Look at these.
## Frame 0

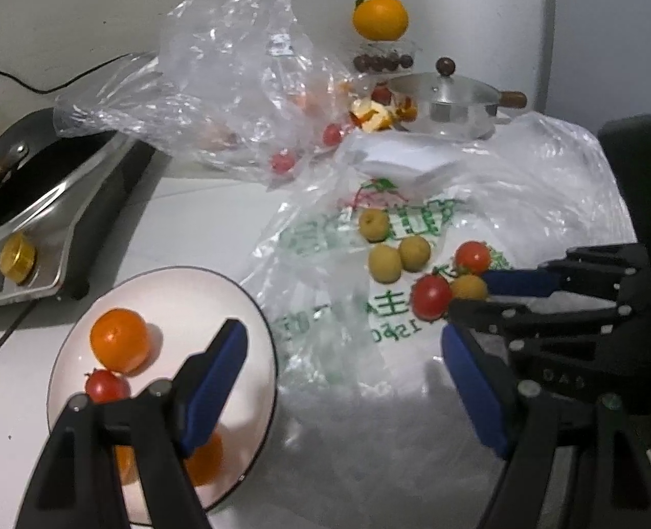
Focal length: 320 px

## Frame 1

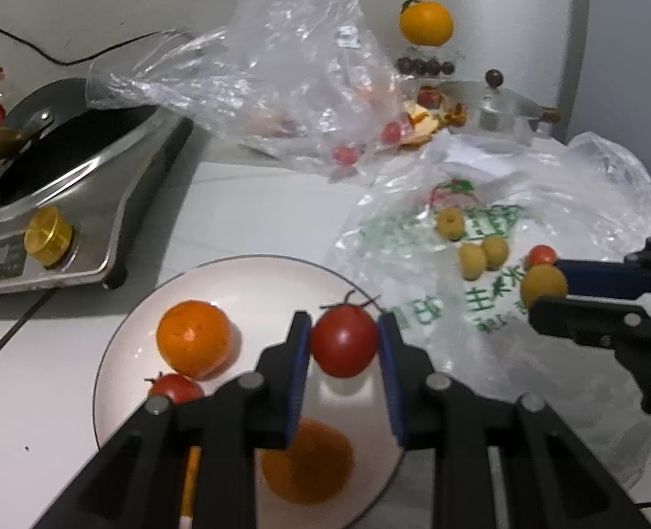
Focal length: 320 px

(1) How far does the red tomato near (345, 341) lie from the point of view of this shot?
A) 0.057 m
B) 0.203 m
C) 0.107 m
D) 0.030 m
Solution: C) 0.107 m
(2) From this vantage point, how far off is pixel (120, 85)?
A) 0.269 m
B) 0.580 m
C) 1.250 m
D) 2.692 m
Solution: A) 0.269 m
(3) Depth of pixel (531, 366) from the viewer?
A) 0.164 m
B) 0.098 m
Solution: A) 0.164 m
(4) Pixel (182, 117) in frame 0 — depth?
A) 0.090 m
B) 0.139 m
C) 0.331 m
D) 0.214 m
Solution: C) 0.331 m
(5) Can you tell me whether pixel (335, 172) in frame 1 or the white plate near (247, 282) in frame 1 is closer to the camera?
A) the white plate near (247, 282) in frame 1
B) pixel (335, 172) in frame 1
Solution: A) the white plate near (247, 282) in frame 1
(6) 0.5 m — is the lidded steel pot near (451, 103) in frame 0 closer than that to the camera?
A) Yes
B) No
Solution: A) Yes
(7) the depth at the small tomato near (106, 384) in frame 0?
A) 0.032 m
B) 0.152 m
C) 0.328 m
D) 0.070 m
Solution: B) 0.152 m
